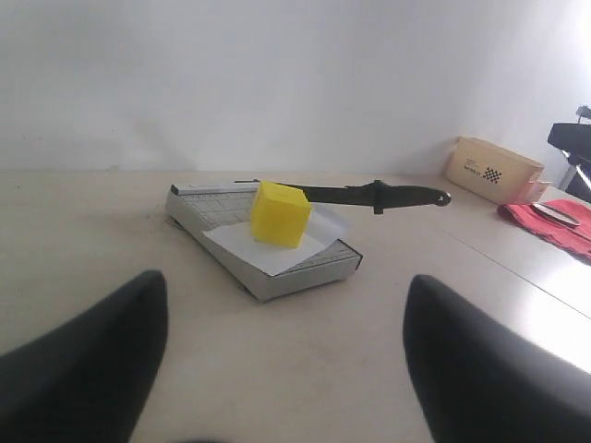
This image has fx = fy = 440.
**Question:** By how much should the gripper move forward to bring its tips level with the cube near x=282, y=208?
**Answer:** ~411 millimeters.

**Question:** How far laterally do the gripper fingers have to travel to be aligned with the cube near x=282, y=208?
**Answer:** Left by 3 millimeters.

